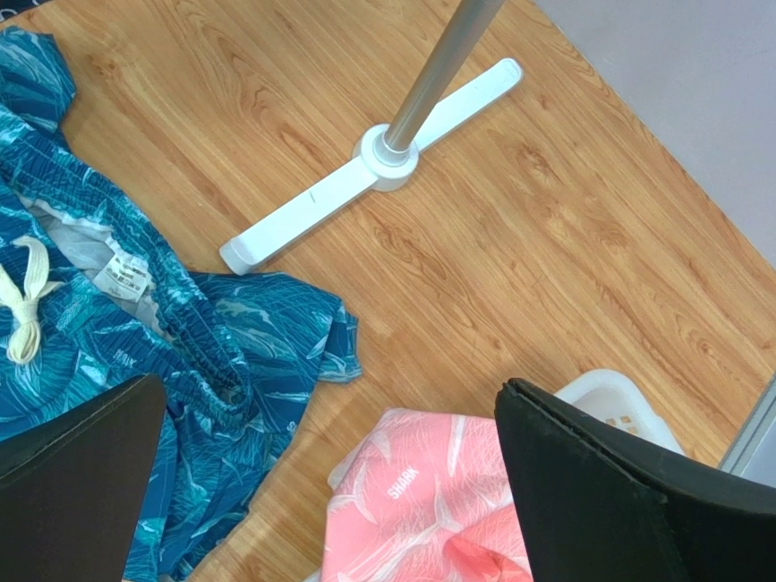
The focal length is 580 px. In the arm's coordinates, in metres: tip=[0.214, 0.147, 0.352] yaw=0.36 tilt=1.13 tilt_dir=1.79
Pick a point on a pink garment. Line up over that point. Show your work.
Pink garment: at (425, 553)
Spot straight below the gripper: (221, 428)
Offset right in the image ≈ 0.120 m
Offset up in the image ≈ -0.077 m
Image right, in the arm's axes = (cos(yaw), sin(yaw)) = (cos(0.36), sin(0.36)) = (0.936, 0.352)
Image up, in the arm's axes = (-sin(yaw), cos(yaw)) = (-0.352, 0.936)
Move = offset right × image right + offset up × image up = 0.120 × (0.936, 0.352) + (-0.077) × (-0.352, 0.936) = (0.139, -0.030) m
New position = tip + move = (0.214, 0.147) + (0.139, -0.030) = (0.353, 0.117) m
Length of the move = √(0.139² + (-0.030)²) = 0.142 m
Lined up to begin with (within 0.02 m)? 0.142 ≥ 0.02, so no
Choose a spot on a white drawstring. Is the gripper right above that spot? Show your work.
White drawstring: at (38, 287)
Spot straight below the gripper: (221, 428)
Offset right in the image ≈ -0.127 m
Offset up in the image ≈ 0.094 m
Image right, in the arm's axes = (cos(yaw), sin(yaw)) = (cos(0.36), sin(0.36)) = (0.936, 0.352)
Image up, in the arm's axes = (-sin(yaw), cos(yaw)) = (-0.352, 0.936)
Move = offset right × image right + offset up × image up = -0.127 × (0.936, 0.352) + 0.094 × (-0.352, 0.936) = (-0.152, 0.043) m
New position = tip + move = (0.214, 0.147) + (-0.152, 0.043) = (0.062, 0.190) m
Length of the move = √((-0.152)² + 0.043²) = 0.158 m
Lined up (within 0.02 m)? 0.158 ≥ 0.02, so no
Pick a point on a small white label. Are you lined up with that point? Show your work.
Small white label: at (123, 278)
Spot straight below the gripper: (221, 428)
Offset right in the image ≈ -0.075 m
Offset up in the image ≈ 0.114 m
Image right, in the arm's axes = (cos(yaw), sin(yaw)) = (cos(0.36), sin(0.36)) = (0.936, 0.352)
Image up, in the arm's axes = (-sin(yaw), cos(yaw)) = (-0.352, 0.936)
Move = offset right × image right + offset up × image up = -0.075 × (0.936, 0.352) + 0.114 × (-0.352, 0.936) = (-0.110, 0.080) m
New position = tip + move = (0.214, 0.147) + (-0.110, 0.080) = (0.104, 0.227) m
Length of the move = √((-0.110)² + 0.080²) = 0.136 m
Lined up (within 0.02 m)? 0.136 ≥ 0.02, so no
